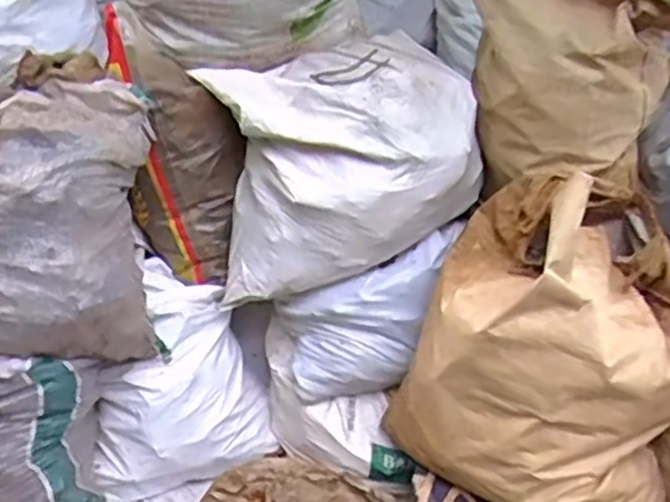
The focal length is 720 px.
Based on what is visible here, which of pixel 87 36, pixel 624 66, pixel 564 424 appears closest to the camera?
pixel 564 424

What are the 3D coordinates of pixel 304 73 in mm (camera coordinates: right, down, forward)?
(-45, -256, 1029)

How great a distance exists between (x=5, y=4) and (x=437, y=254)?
697 mm

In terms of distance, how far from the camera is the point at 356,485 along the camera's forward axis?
1.091m

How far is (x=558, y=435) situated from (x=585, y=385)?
0.076 meters

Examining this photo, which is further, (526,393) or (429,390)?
(429,390)

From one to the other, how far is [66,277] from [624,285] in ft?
2.273

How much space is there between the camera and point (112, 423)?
109.2cm

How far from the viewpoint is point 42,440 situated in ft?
3.178

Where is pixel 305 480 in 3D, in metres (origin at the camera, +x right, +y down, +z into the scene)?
(-0.043, 0.335, 1.042)

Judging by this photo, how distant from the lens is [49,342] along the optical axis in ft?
2.941

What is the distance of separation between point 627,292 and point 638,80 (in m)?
0.278

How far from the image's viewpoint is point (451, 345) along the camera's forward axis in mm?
877

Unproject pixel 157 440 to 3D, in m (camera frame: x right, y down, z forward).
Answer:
(-0.267, 0.287, 1.068)

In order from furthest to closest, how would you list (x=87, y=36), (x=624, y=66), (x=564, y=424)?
(x=87, y=36), (x=624, y=66), (x=564, y=424)

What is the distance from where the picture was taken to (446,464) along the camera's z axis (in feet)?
3.128

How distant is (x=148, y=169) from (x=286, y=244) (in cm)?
23.7

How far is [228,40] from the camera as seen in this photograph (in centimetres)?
105.0

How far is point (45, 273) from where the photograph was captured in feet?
2.869

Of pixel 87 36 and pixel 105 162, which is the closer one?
pixel 105 162

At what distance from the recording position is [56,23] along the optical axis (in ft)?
3.282

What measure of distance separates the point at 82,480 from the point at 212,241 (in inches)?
17.12

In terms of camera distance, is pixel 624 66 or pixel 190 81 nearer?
pixel 624 66
